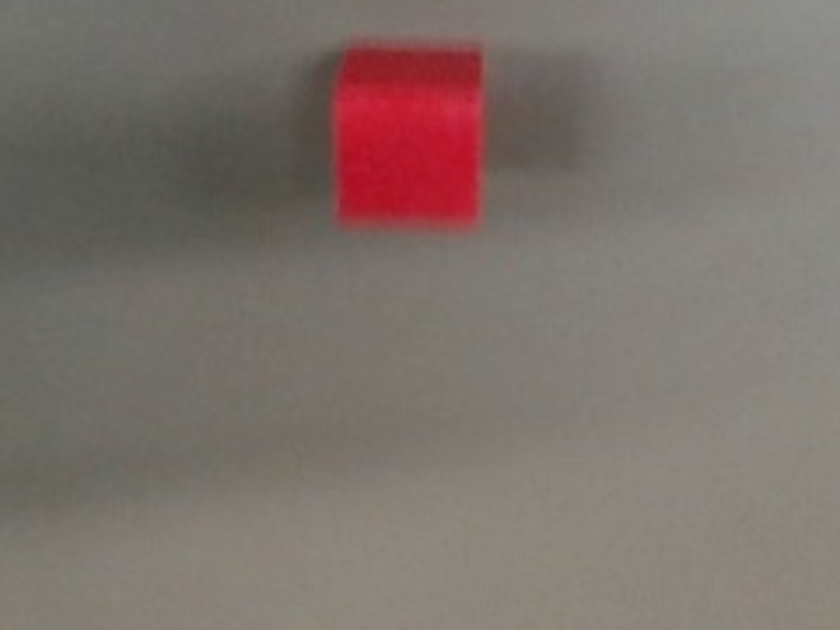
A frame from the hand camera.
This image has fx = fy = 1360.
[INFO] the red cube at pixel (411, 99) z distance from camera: 32.7 cm
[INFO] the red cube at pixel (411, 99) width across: 3.6 cm
